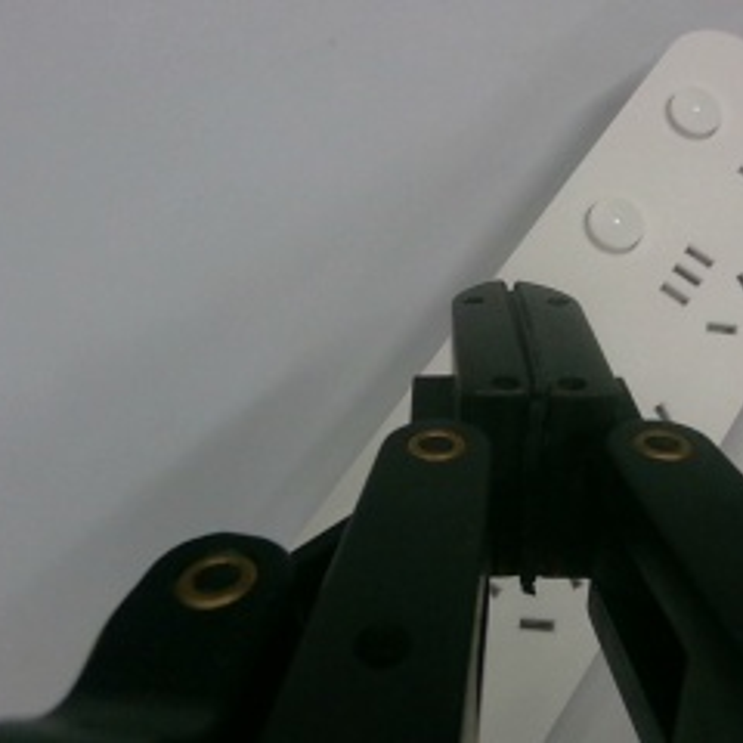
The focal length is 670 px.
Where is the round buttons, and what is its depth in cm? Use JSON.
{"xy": [614, 227], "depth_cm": 17.2}
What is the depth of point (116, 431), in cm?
17.8
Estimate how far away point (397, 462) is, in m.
0.071
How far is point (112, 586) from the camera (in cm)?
16.8
